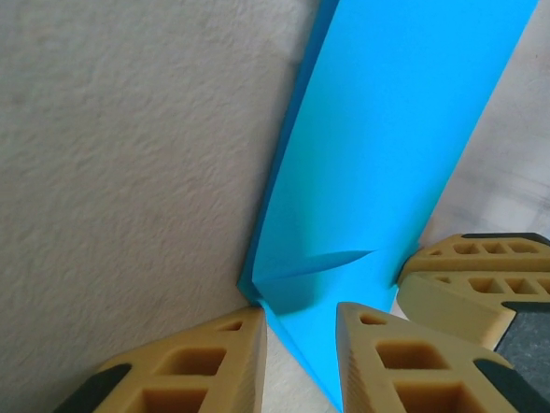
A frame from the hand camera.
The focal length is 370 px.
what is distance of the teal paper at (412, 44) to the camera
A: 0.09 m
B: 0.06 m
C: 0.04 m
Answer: A
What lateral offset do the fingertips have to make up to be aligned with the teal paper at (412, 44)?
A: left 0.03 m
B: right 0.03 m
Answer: B
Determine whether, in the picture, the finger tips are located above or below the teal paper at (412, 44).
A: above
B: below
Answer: B
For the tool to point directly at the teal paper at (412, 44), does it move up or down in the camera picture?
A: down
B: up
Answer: B
